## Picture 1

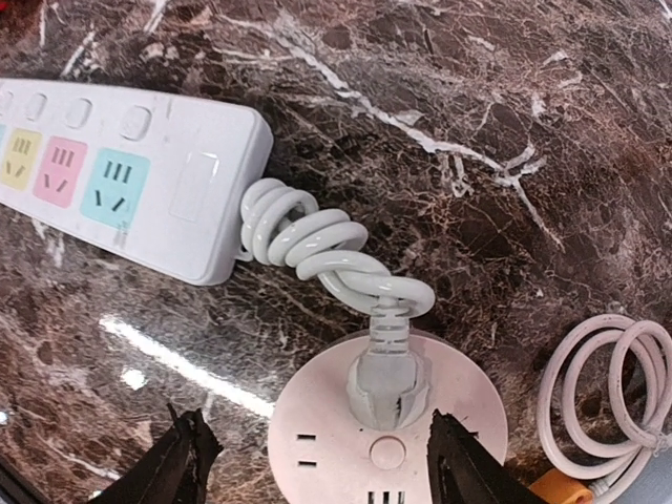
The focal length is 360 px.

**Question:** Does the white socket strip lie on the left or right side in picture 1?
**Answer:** Left

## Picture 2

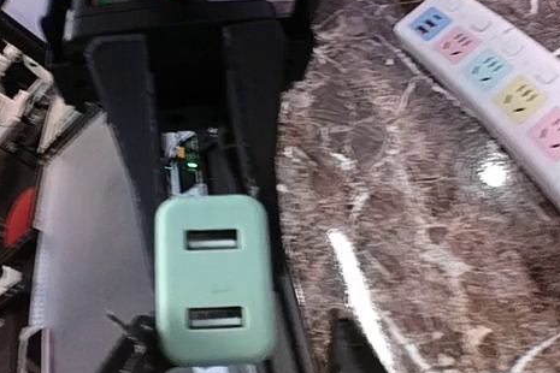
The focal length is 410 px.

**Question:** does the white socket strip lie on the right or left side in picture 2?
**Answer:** Right

